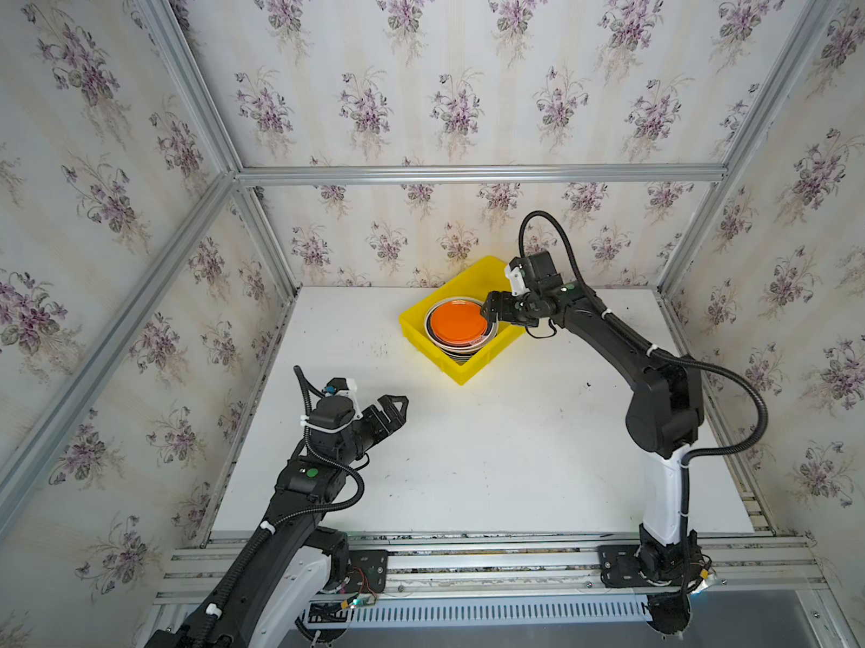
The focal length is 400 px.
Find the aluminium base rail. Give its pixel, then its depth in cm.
(443, 579), 73.8 cm
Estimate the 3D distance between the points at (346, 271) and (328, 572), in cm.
84.4
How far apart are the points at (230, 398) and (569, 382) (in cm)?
84.2
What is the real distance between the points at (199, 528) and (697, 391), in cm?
98.3
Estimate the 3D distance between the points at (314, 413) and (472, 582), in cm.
43.8
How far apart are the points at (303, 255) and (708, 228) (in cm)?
117.1
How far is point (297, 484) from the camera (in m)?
0.56
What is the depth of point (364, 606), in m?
0.70
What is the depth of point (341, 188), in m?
1.07
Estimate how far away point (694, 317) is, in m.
1.17
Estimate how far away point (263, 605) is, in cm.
45.6
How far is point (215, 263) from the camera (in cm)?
92.0
